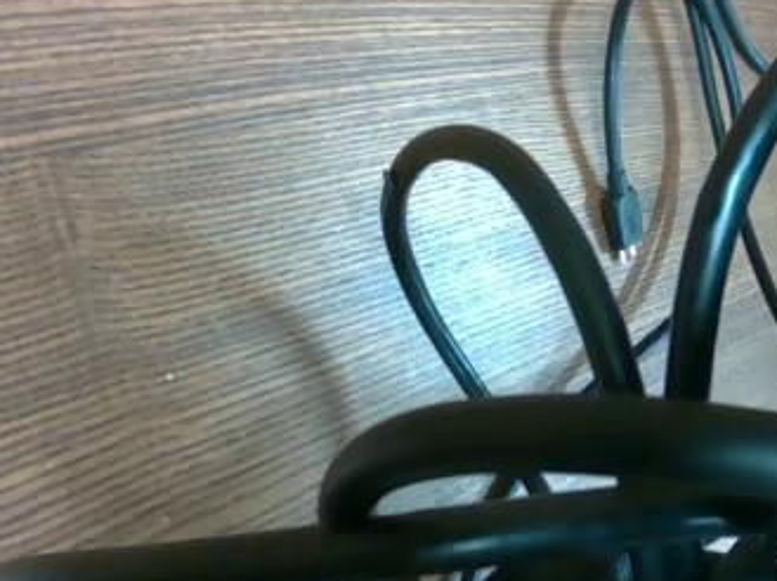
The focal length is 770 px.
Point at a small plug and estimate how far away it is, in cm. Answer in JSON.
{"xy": [619, 201], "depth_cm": 29.0}
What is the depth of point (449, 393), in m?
0.237
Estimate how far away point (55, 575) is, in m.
0.084
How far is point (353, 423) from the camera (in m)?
0.211
